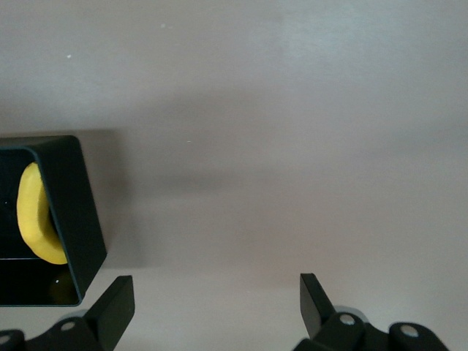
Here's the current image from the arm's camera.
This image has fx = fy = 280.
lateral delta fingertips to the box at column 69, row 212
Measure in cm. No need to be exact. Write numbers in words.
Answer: Left by twenty-two centimetres
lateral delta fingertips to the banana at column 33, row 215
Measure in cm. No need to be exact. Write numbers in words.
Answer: Left by thirty centimetres
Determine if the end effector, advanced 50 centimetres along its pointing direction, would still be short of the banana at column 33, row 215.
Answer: No
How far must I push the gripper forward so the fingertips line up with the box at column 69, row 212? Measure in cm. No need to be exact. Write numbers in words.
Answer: Twenty-three centimetres
